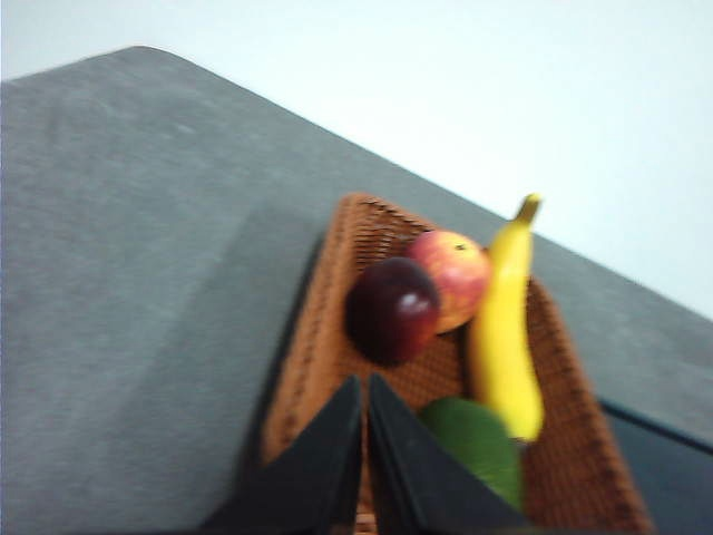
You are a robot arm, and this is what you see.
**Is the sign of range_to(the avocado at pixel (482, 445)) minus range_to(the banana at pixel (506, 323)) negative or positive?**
negative

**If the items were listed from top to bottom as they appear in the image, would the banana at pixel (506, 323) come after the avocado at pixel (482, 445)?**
no

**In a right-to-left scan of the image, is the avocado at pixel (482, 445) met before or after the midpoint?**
before

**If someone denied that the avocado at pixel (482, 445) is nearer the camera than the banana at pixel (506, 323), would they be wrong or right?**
wrong

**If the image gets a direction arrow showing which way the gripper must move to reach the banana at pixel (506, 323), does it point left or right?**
right

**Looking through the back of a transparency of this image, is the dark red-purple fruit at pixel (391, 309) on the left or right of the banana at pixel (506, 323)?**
right

